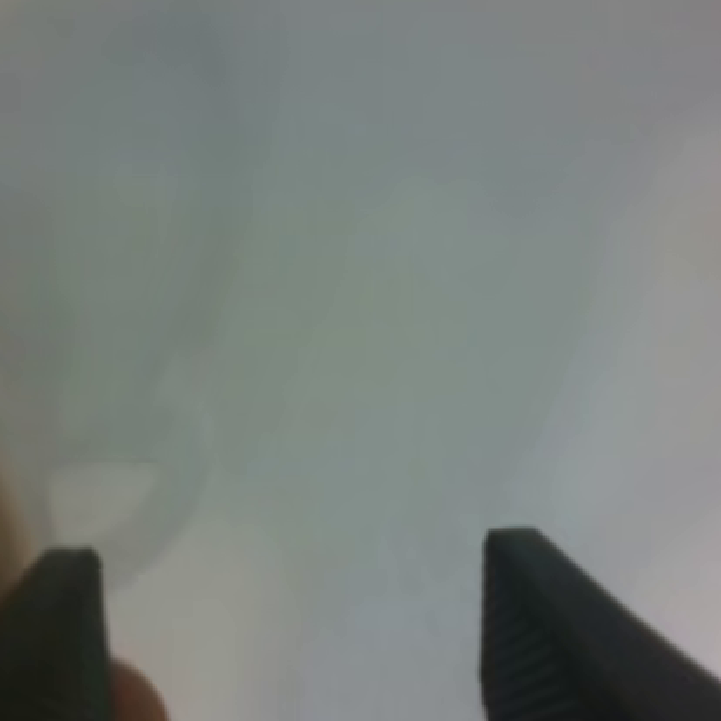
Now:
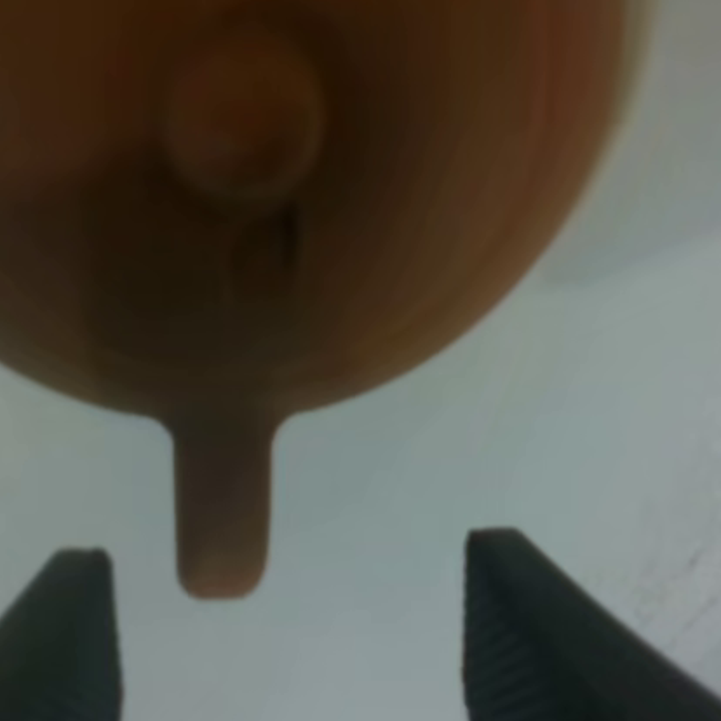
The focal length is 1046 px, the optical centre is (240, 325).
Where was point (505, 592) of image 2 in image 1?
on the gripper
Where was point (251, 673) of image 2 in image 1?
out of view
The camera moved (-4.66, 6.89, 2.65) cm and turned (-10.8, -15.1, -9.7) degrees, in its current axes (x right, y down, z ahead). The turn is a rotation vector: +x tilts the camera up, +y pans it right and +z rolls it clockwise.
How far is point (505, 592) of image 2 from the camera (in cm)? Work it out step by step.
Same point in image 1: it moves with the camera, so can't triangulate
Estimated depth ≈ 9.8 cm
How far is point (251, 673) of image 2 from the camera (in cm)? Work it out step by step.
Same point in image 1: out of view, so can't triangulate
Estimated depth ≈ 20.6 cm
